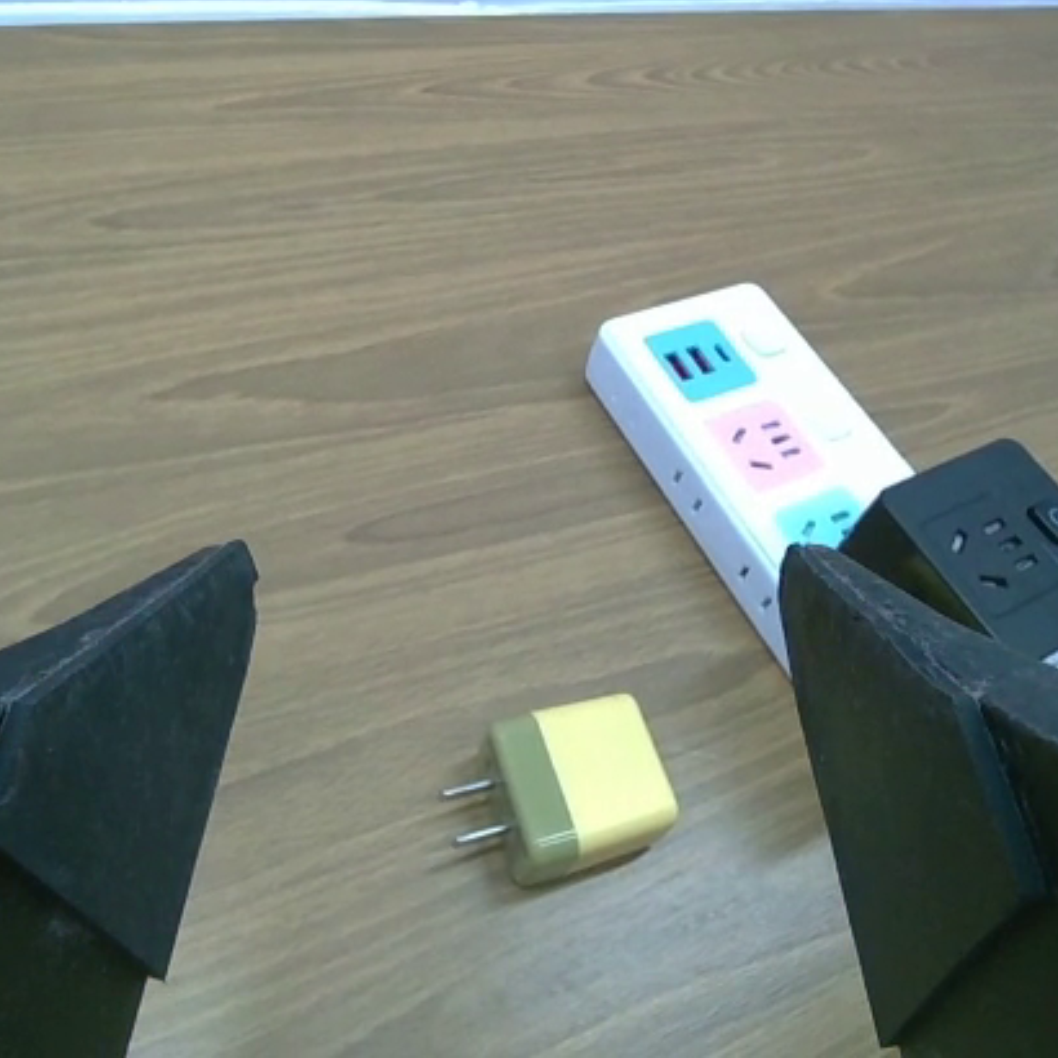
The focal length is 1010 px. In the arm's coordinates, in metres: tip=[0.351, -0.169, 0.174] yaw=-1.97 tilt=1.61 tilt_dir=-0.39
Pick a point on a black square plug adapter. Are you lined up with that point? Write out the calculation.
Black square plug adapter: pixel (976, 535)
Going straight down, the gripper lands at: (418, 904)
Error right in the image ≈ 0.135 m
Error up in the image ≈ 0.076 m
Image right, in the arm's axes = (cos(yaw), sin(yaw)) = (cos(-1.97), sin(-1.97)) = (-0.389, -0.921)
Image up, in the arm's axes = (-sin(yaw), cos(yaw)) = (0.921, -0.389)
Move = error right × image right + error up × image up = 0.135 × (-0.389, -0.921) + 0.076 × (0.921, -0.389) = (0.017, -0.154) m
Target = tip + move = (0.351, -0.169) + (0.017, -0.154) = (0.368, -0.323) m
Distance to move = √(0.017² + (-0.154)²) = 0.155 m
Lined up (within 0.02 m)? 0.155 ≥ 0.02, so no
